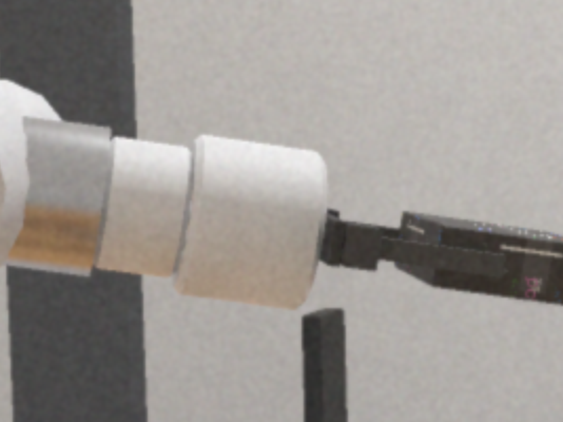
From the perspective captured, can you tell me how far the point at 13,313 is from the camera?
9.527 ft

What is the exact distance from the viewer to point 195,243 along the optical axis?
0.711 meters

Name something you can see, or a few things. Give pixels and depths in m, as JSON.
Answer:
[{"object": "box", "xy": [523, 254], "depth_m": 0.730}]

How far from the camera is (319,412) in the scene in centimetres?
295.1

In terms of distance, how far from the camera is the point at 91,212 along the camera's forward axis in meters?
0.705
